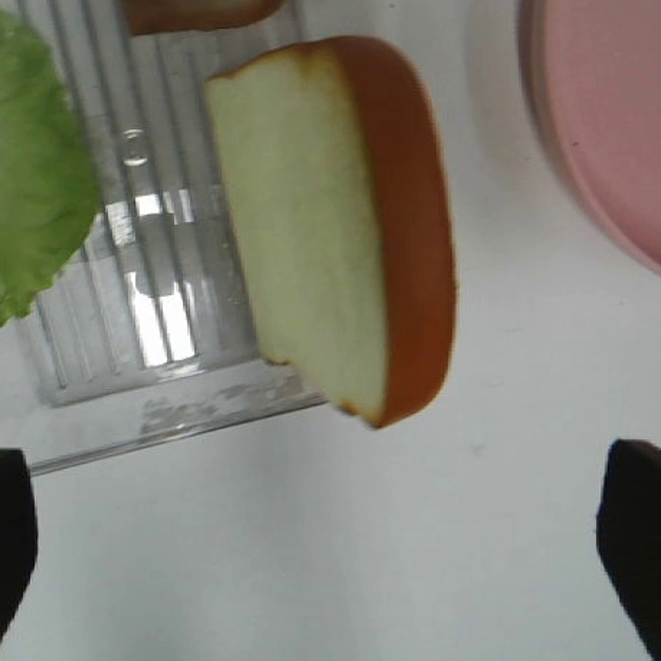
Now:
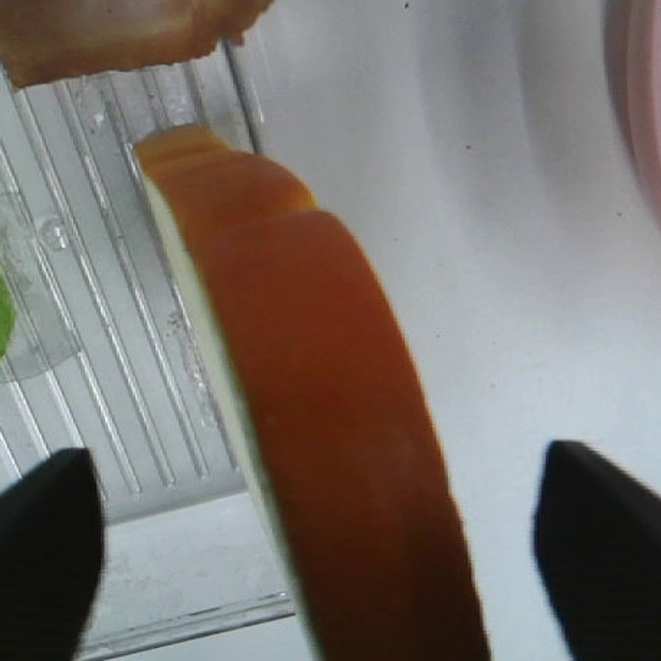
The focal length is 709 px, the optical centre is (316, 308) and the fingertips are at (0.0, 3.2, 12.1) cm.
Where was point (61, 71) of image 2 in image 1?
[162, 26]
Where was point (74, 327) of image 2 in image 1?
[139, 220]
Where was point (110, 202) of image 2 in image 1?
[178, 127]
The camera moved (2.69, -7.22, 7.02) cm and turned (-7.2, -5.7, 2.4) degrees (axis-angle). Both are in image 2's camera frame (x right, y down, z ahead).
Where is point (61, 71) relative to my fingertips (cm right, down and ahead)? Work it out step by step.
Same point in image 1: (162, 26)
Lens distortion: small
Without the rotation = (162, 26) rotated by (7.2, 5.7, -2.4) degrees = (214, -71)
Disparity in x = 214 - 61 = 153 px
Pixels from centre = 214 - 316 = -102 px
Depth = (focal length * move right - pixels from centre * move ahead) / disparity = (709 * 2.69 - (-102) * 7.02) / 153 = (1907.21 - (-716.04)) / 153 = 2623.25 / 153 = 17.1 cm
Right of the camera = (x - centre x) * depth / focal length = (61 - 316) * 17.1 / 709 = -6.2 cm
Down from the camera = (y - centre y) * depth / focal length = (71 - 308) * 17.1 / 709 = -5.7 cm
Offset = (right, down, depth) - fingertips = (-6.2, -5.7, 17.1) - (0.0, 3.2, 12.1) = (-6.2, -8.9, 5.0) cm
Is that point where the fingertips would close? no
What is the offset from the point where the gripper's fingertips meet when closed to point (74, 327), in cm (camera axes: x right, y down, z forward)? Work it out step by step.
Same point in image 1: (139, 220)
Lens distortion: small
Without the rotation = (139, 220) rotated by (7.2, 5.7, -2.4) degrees = (204, 136)
Disparity in y = 136 - 327 = -191 px
Pixels from centre = 136 - 308 = -172 px
Depth = (focal length * move down - pixels from centre * move ahead) / disparity = (709 * (-7.22) - (-172) * 7.02) / (-191) = (-5118.98 - (-1207.44)) / (-191) = -3911.54 / (-191) = 20.5 cm
Right of the camera = (x - centre x) * depth / focal length = (74 - 316) * 20.5 / 709 = -7.0 cm
Down from the camera = (y - centre y) * depth / focal length = (327 - 308) * 20.5 / 709 = 0.5 cm
Offset = (right, down, depth) - fingertips = (-7.0, 0.5, 20.5) - (0.0, 3.2, 12.1) = (-7.0, -2.7, 8.4) cm
Is that point where the fingertips would close? no
